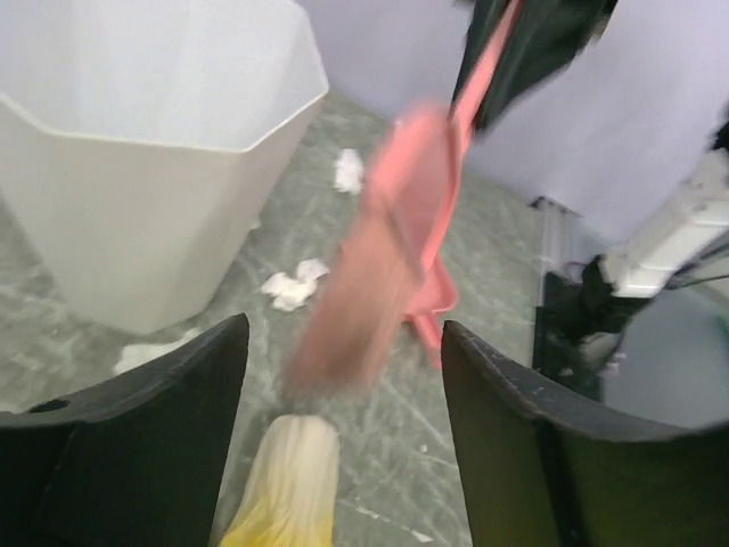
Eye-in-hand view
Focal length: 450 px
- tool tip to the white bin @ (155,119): 0.380 metres
